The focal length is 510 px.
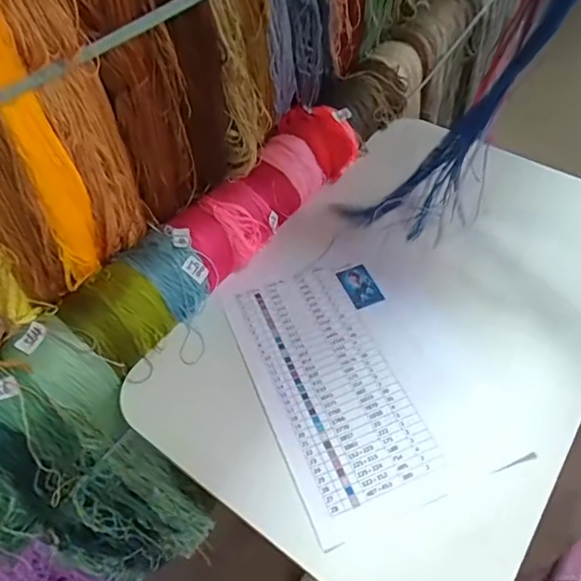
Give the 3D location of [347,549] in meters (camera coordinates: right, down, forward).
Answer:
(0.047, 0.212, 0.420)

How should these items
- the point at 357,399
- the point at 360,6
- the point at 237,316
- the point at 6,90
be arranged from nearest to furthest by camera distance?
the point at 6,90
the point at 357,399
the point at 237,316
the point at 360,6

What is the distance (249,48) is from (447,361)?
0.38 m

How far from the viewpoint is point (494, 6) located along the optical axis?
794mm

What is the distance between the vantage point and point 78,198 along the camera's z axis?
1.516 ft

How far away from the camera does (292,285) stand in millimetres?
584

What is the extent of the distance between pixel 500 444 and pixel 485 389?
0.188ft

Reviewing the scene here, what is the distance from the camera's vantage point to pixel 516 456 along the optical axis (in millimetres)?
458

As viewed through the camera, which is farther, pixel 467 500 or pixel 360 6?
pixel 360 6

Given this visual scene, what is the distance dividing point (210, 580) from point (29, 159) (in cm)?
100.7

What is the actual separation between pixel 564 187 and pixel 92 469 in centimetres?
64.1

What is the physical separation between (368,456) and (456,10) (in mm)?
677

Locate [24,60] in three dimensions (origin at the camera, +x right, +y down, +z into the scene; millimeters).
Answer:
(-195, -168, 376)

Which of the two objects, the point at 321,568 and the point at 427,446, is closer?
the point at 321,568

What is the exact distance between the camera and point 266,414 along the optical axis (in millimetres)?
492

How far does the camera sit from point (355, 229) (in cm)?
63.3

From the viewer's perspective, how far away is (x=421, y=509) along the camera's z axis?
0.44 meters

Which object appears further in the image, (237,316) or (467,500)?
(237,316)

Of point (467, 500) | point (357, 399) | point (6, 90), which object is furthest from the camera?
point (357, 399)

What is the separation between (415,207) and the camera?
0.60 m

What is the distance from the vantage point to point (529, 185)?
632 mm

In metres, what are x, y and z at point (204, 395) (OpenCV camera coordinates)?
(-0.085, 0.103, 0.504)

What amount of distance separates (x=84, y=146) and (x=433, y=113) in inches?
23.93
